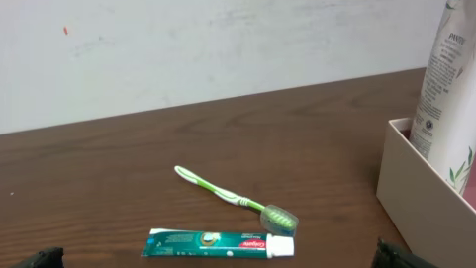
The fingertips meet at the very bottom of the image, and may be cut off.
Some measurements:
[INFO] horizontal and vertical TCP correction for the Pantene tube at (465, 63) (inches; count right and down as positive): (6.6, -1.2)
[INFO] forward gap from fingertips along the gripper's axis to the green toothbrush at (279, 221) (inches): 6.9
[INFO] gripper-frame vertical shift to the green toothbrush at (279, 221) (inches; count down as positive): 4.9
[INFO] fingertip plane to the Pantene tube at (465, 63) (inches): 5.6
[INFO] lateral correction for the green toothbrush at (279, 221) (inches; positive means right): 2.5
